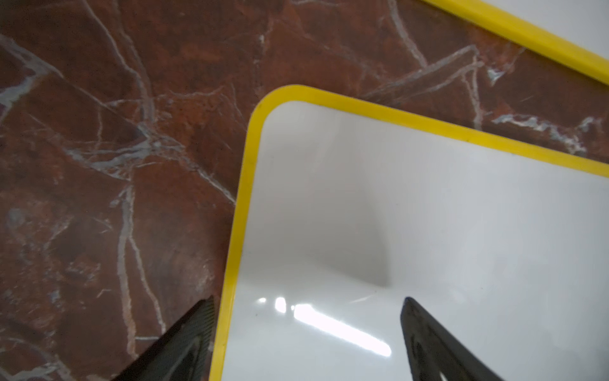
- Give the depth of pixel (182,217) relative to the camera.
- 9.9 cm
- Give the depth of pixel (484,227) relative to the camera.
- 10.8 cm
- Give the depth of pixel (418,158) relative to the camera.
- 10.1 cm
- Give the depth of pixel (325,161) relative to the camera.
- 9.8 cm
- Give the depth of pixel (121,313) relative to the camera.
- 10.3 cm
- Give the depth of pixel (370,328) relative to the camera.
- 11.2 cm
